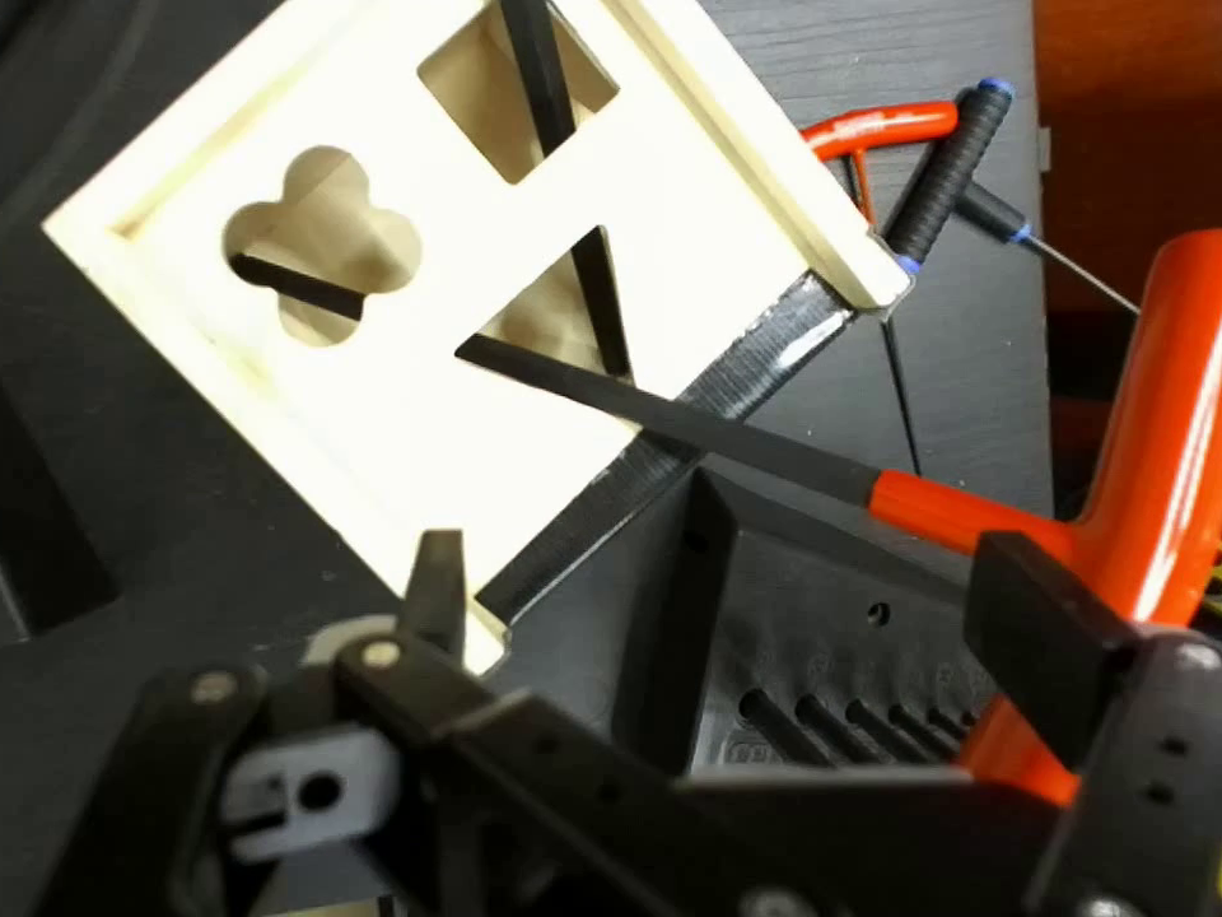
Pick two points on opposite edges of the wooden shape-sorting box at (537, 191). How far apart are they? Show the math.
Physical span ≈ 13.7 cm
Edges: (236, 428), (727, 44)
Span in pixels = √((727 - 236)² + (428 - 44)²) = 623 px
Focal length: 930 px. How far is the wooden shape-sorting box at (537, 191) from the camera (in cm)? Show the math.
Depth = focal length · physical span / span in pixels = 930 · 13.7 / 623 = 20.5 cm
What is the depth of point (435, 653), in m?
0.117
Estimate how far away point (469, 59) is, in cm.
22.6
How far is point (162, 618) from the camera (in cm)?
34.9
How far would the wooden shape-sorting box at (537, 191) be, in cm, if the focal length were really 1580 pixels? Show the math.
Depth = focal length · physical span / span in pixels = 1580 · 13.7 / 623 = 34.7 cm
